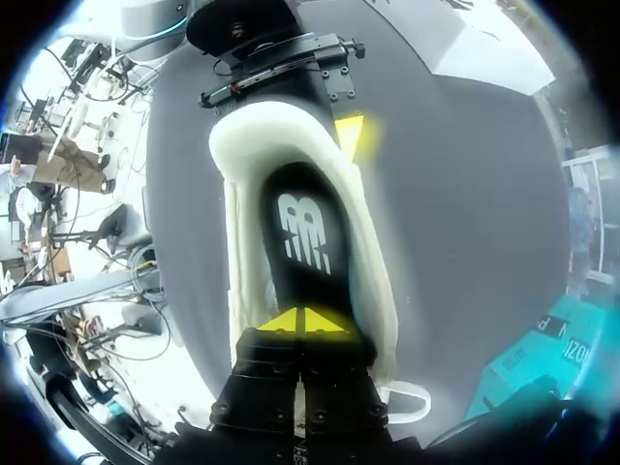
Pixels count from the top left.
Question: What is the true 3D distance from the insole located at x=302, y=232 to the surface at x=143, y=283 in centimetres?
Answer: 100.7 cm.

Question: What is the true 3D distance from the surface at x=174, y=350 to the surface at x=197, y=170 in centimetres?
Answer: 96.4 cm.

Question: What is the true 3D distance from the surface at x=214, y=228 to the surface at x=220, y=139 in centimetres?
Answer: 13.7 cm.

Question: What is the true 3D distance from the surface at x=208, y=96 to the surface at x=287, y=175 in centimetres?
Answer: 11.7 cm.

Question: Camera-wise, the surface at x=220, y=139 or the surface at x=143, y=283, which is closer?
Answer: The surface at x=220, y=139.

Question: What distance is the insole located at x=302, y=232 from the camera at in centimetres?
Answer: 13.0 cm.

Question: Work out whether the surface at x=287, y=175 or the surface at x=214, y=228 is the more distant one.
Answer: The surface at x=214, y=228.

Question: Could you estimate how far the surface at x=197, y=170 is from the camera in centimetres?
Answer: 18.8 cm.

